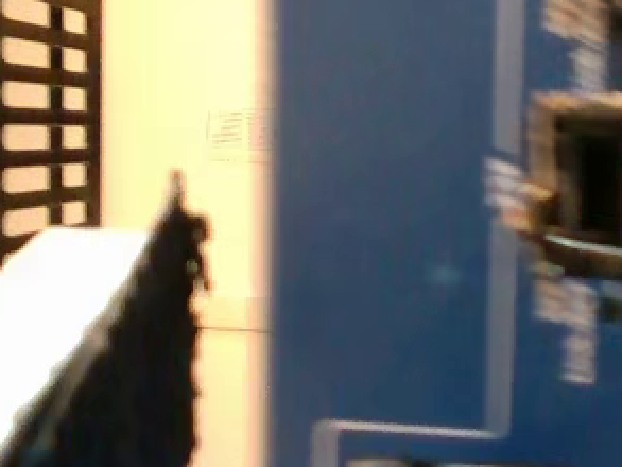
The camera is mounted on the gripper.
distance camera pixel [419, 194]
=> 13 cm.
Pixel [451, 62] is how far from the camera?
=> 13 cm.
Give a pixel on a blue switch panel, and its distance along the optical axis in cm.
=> [406, 196], 13 cm
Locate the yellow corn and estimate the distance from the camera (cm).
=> Not in the image.
